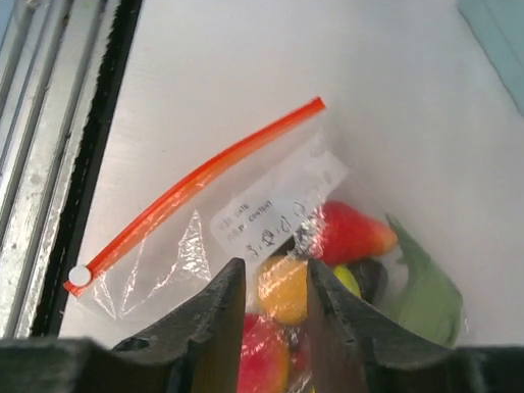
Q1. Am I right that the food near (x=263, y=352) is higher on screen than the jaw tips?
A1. no

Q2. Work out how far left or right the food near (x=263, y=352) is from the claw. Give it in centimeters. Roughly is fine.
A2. left: 1

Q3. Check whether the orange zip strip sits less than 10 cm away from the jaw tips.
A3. no

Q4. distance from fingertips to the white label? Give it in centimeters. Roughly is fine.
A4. 17

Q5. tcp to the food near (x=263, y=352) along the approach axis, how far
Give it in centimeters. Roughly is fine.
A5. 3

